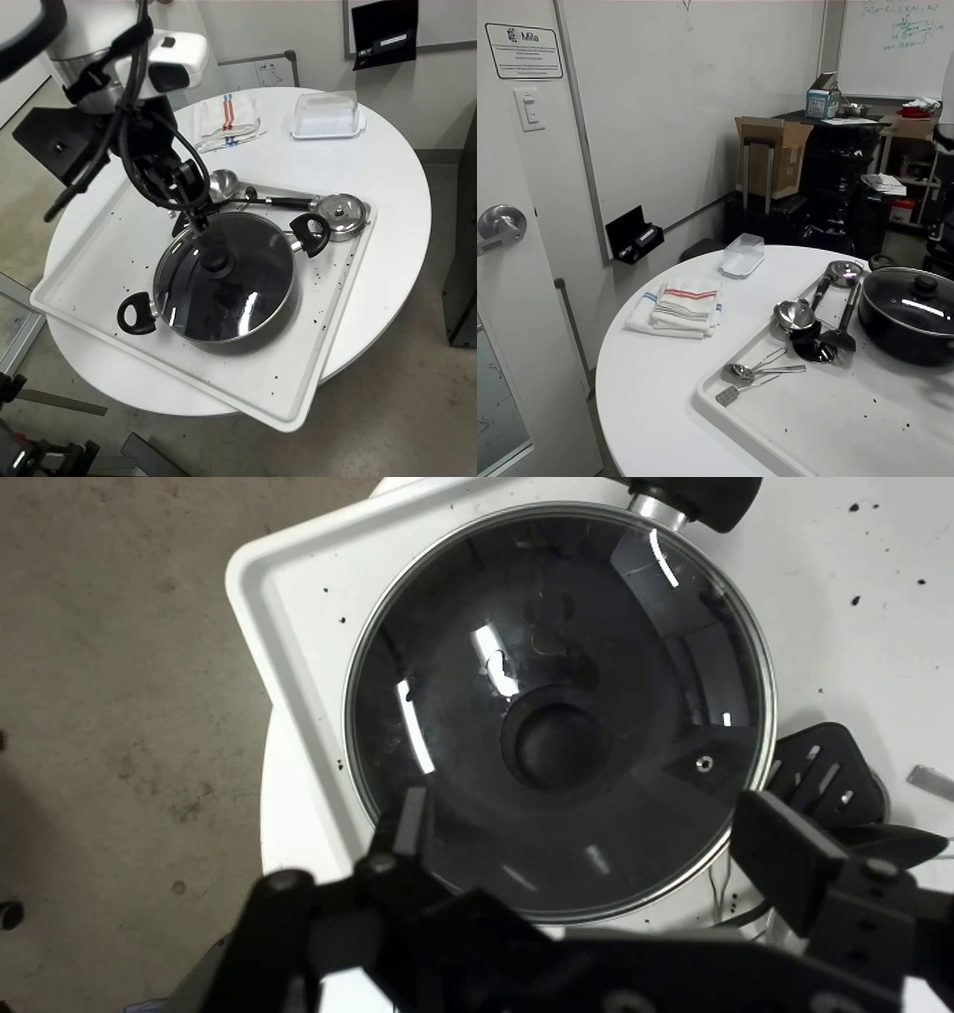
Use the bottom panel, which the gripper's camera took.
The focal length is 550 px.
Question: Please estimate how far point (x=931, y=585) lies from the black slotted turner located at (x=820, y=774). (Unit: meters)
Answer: Somewhere around 0.160 meters.

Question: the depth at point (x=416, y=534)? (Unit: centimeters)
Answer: It's about 42.5 centimeters away.

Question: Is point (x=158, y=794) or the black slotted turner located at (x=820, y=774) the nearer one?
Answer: The black slotted turner located at (x=820, y=774) is nearer the lens.

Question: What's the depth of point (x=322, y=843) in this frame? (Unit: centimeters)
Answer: It's 49.9 centimeters away.

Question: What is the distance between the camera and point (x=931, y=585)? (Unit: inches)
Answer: Around 15.6 inches.

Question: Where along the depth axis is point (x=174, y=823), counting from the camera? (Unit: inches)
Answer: Roughly 55.9 inches.

